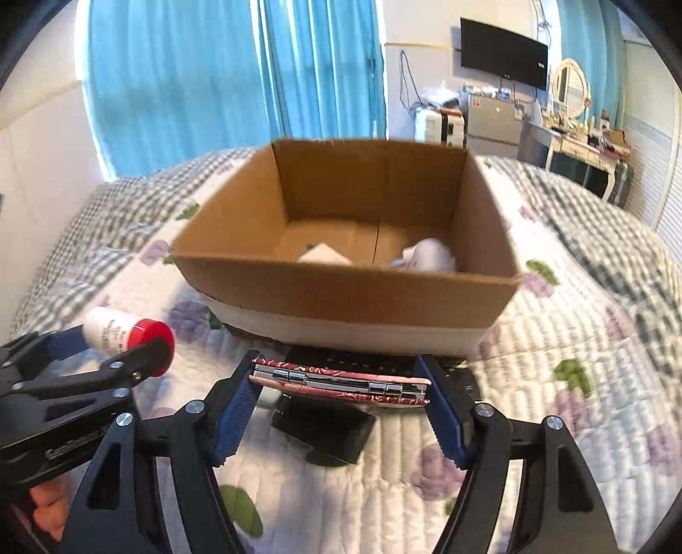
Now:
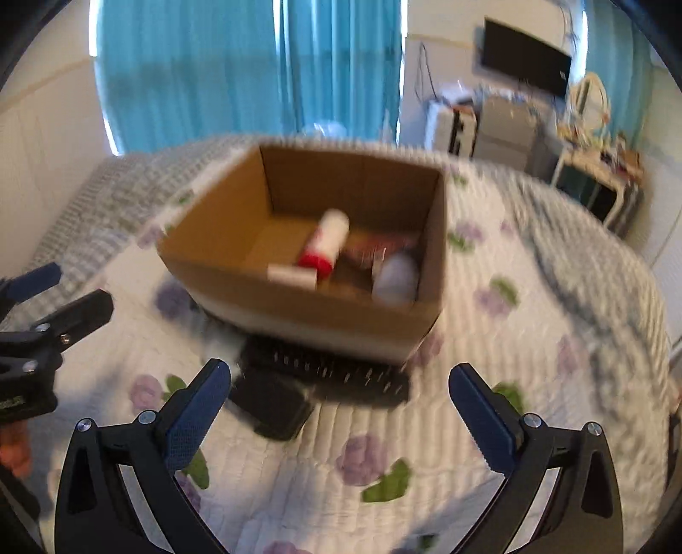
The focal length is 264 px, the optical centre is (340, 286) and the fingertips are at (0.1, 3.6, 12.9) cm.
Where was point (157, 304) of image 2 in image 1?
[171, 326]
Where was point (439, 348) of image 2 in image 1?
[498, 337]
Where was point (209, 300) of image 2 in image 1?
[235, 311]
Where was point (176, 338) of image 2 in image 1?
[198, 363]
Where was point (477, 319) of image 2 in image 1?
[526, 302]
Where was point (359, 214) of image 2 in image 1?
[385, 211]
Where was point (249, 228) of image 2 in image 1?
[267, 233]
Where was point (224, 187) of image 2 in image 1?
[235, 189]
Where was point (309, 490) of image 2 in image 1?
[385, 516]
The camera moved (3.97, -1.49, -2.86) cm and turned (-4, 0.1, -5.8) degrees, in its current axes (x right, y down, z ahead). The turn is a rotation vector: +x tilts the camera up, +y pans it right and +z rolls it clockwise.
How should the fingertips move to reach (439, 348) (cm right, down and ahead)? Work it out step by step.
In image 1: (498, 337)
Lens distortion: too large to triangulate
Depth by eye ~ 23.0 cm
Right of the camera ~ 9.2 cm
Down from the camera ~ 5.8 cm
Offset = (right, down, depth) - fingertips = (9.2, 5.8, 23.0) - (0.1, 3.6, 12.9) = (9.1, 2.2, 10.1) cm
Between the fingers? no
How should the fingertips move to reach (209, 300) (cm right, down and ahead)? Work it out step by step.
In image 1: (235, 311)
Lens distortion: too large to triangulate
Depth by eye ~ 21.1 cm
Right of the camera ~ -11.6 cm
Down from the camera ~ 1.2 cm
Offset = (right, down, depth) - fingertips = (-11.6, 1.2, 21.1) - (0.1, 3.6, 12.9) = (-11.7, -2.4, 8.2) cm
Between the fingers? no
